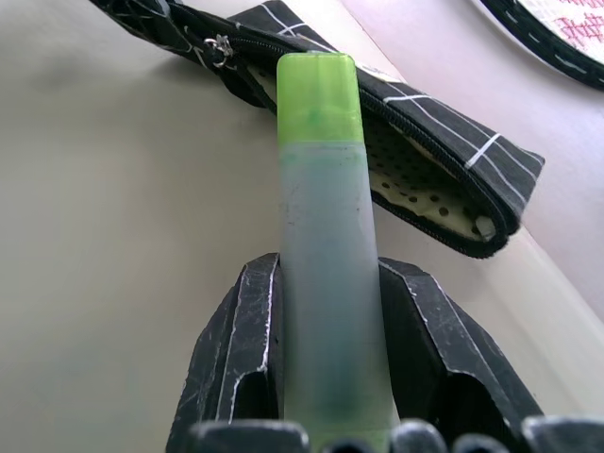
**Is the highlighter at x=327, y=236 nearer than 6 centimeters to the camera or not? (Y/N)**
N.

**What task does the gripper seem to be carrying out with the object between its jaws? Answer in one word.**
Grasping

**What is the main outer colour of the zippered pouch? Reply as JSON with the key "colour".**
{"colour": "black"}

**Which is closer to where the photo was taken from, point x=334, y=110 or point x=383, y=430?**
Point x=383, y=430.

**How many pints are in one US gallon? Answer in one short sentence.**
There are eight pints in one US gallon.

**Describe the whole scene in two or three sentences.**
A dark gripper holds an upright, translucent tube-shaped item with a green cap. Behind it, an open zippered pouch with a pattern of light lines and a dotted lining lies on a pale surface. Part of a round item with a dark, stitched-looking edge shows in the top right corner.

